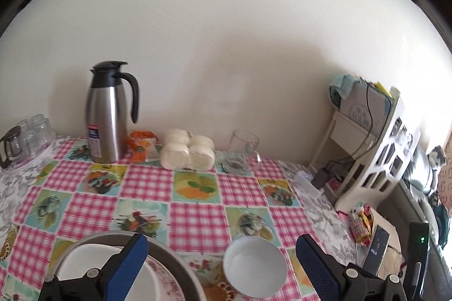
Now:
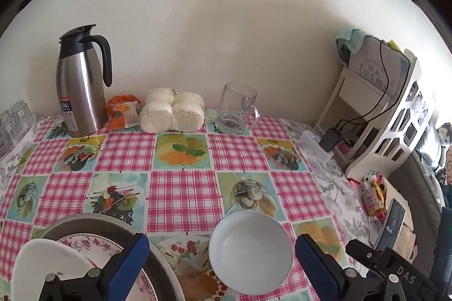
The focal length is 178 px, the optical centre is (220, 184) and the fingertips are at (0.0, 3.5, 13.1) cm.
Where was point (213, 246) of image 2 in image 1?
[226, 260]
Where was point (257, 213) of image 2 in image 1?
[260, 238]
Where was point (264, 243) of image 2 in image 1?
[264, 262]
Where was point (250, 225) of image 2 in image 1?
[254, 247]
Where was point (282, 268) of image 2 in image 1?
[279, 281]
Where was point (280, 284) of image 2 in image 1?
[277, 294]
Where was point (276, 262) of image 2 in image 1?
[274, 276]
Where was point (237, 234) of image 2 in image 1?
[244, 253]
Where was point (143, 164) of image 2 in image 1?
[163, 195]
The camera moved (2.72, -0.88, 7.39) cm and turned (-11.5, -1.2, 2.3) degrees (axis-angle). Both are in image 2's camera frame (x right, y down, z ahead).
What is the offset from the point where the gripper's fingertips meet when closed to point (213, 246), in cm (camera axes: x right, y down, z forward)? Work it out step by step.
In image 1: (226, 260)
Lens distortion: too large to triangulate
Estimated depth ≈ 20.9 cm
Right of the camera ≈ -0.8 cm
Down from the camera ≈ 7.6 cm
From the fingertips = (right, down, depth) - fingertips = (-0.8, 7.6, 20.9) - (0.0, 3.5, 13.1) = (-0.8, 4.1, 7.8) cm
Between the fingers? no
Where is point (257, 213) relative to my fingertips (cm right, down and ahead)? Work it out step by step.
In image 1: (260, 238)
Lens distortion: too large to triangulate
Estimated depth ≈ 24.3 cm
Right of the camera ≈ 5.2 cm
Down from the camera ≈ 4.1 cm
From the fingertips = (right, down, depth) - fingertips = (5.2, 4.1, 24.3) - (0.0, 3.5, 13.1) = (5.2, 0.6, 11.2) cm
Between the fingers? no
